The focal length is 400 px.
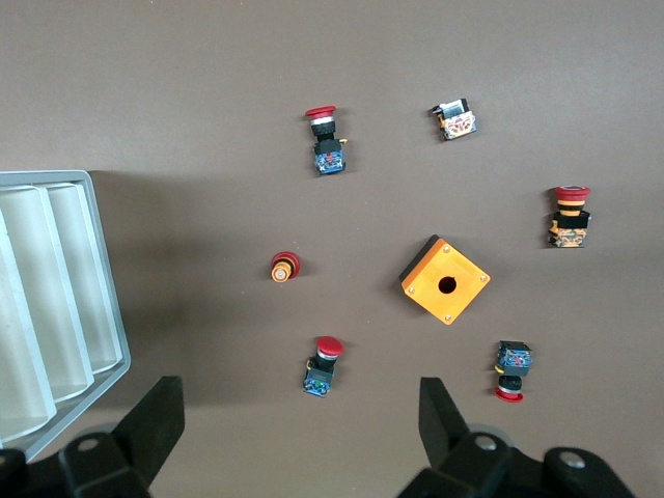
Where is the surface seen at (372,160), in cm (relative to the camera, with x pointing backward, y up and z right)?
(-50.9, 11.8, 4.8)

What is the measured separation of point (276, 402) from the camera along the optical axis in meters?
0.593

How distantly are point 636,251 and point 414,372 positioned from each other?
0.335 meters

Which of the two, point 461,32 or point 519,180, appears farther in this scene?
point 519,180

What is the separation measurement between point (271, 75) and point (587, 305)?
0.514 metres

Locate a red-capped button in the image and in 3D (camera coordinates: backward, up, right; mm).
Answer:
[322,365], at (-553, -154, -18)

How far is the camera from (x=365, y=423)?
1.954 feet

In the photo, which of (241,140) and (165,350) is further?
(165,350)

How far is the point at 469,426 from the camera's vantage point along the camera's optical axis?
1.937ft

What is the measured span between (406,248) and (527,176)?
177mm

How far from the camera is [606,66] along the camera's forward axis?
47.5 centimetres

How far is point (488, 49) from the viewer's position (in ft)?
1.560

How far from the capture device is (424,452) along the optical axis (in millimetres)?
604

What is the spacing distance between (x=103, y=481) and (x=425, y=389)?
99 millimetres

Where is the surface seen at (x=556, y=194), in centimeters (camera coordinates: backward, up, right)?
(-50.9, 7.5, 28.2)

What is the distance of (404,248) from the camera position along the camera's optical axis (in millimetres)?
533

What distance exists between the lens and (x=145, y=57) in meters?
0.492
